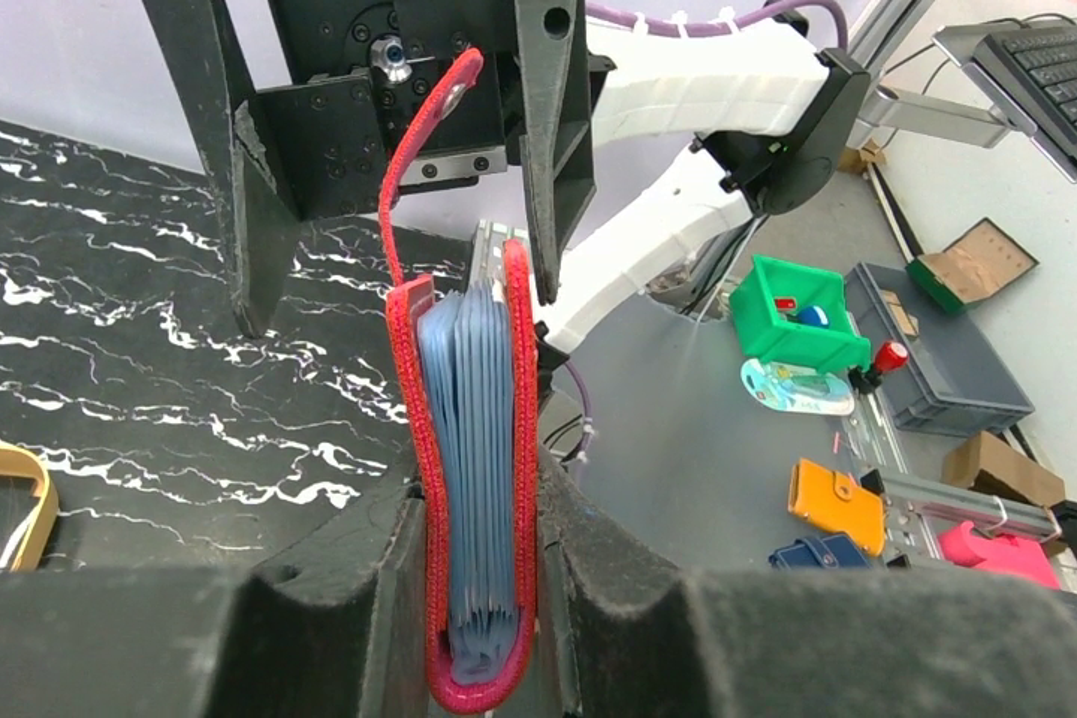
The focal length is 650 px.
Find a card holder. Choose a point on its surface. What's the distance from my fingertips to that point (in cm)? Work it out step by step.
Where the fingertips would meet: pixel (480, 442), depth ≈ 14.9 cm
Card holder: pixel (835, 504), depth ≈ 72.0 cm
Ahead = object depth - fingertip depth = 72.0 - 14.9 = 57.1 cm
Right of the fingertips ≈ 38.9 cm
Down from the fingertips ≈ 13.9 cm
Total distance = √(ahead² + right² + down²) = √(57.1² + 38.9² + 13.9²) = 70.5 cm
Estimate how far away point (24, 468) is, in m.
0.494
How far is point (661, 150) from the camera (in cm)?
75.4
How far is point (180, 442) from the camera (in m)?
0.562
